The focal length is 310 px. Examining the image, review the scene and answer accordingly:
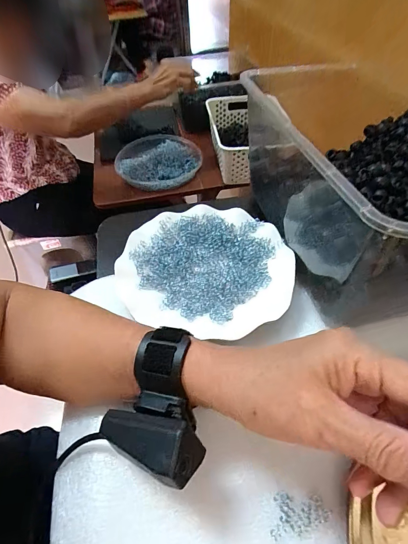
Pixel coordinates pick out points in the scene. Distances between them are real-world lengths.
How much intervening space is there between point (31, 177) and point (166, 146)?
41.0 centimetres

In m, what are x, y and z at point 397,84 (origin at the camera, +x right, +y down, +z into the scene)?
(0.393, -0.380, 0.630)

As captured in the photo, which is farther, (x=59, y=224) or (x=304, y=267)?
(x=59, y=224)

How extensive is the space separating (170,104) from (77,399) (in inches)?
44.67

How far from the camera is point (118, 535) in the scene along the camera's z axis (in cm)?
20.8

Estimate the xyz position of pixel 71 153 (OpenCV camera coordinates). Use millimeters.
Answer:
(-463, -416, 1088)

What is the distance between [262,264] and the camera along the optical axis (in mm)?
337

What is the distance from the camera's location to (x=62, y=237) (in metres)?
1.079

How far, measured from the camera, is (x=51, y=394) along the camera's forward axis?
261 mm

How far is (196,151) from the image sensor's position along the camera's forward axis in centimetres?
89.4

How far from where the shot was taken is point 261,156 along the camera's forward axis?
1.294ft

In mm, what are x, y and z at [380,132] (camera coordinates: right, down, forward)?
(241, -190, 423)

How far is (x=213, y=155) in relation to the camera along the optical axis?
0.918m

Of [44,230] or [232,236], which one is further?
[44,230]

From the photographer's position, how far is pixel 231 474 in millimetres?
226

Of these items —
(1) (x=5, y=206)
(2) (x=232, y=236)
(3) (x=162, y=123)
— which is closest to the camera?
(2) (x=232, y=236)

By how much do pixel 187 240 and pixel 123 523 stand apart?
0.261 metres

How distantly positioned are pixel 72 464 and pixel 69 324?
10.5cm

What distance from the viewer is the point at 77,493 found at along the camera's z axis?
22.4 centimetres

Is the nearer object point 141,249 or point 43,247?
point 141,249

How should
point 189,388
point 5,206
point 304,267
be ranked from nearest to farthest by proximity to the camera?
point 189,388 → point 304,267 → point 5,206

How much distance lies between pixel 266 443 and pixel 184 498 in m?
0.070

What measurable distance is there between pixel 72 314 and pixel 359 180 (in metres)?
0.332
